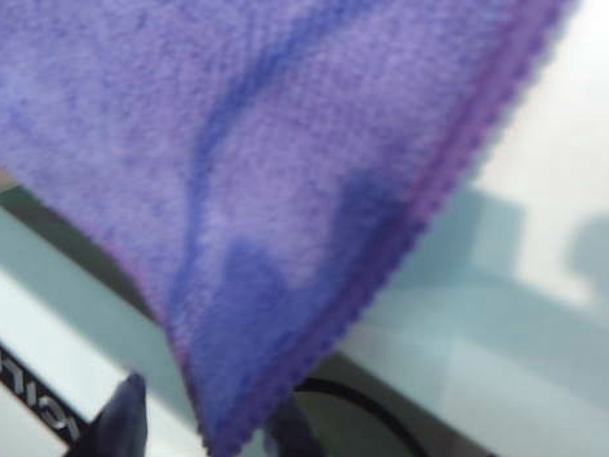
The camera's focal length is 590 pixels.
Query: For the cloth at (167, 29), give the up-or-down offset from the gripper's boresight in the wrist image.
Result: About 48 millimetres up.
